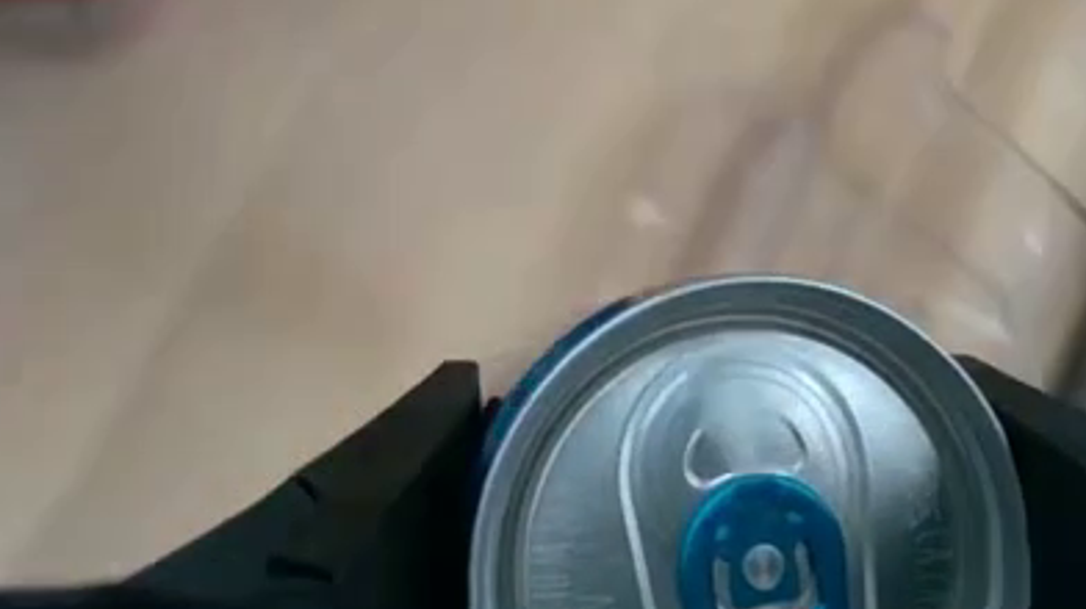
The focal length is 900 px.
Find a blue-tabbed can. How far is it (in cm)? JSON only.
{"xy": [743, 527], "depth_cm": 7.4}
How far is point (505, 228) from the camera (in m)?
0.32
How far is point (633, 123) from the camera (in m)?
0.34
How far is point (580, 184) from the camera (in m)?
0.33
